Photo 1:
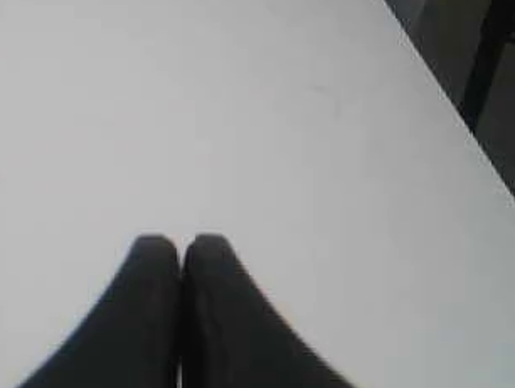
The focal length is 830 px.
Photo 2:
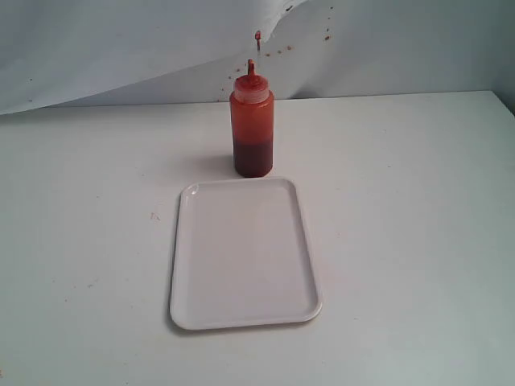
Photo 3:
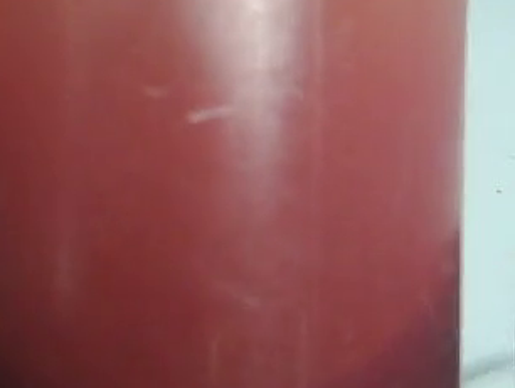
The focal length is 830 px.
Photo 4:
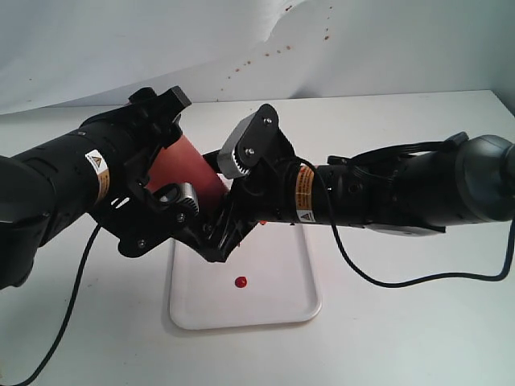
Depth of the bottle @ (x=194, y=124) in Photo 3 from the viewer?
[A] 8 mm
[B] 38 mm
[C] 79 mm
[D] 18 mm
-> [C] 79 mm
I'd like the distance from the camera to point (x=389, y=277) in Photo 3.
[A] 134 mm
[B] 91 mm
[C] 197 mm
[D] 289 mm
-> [B] 91 mm
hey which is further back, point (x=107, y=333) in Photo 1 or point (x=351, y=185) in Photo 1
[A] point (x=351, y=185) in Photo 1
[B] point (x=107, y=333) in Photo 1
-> [A] point (x=351, y=185) in Photo 1
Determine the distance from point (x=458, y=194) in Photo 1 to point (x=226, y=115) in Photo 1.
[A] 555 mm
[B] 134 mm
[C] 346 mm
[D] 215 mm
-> [B] 134 mm
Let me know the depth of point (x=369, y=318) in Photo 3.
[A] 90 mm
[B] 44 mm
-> [A] 90 mm
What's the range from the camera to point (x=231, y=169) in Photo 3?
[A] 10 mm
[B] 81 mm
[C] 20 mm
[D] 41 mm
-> [B] 81 mm
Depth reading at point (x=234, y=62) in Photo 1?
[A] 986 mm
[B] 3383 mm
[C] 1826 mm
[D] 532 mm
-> [D] 532 mm
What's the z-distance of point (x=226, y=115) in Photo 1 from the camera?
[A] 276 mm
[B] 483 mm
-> [B] 483 mm
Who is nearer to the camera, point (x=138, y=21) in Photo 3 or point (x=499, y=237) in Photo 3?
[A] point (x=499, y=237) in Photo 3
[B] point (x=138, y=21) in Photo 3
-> [B] point (x=138, y=21) in Photo 3
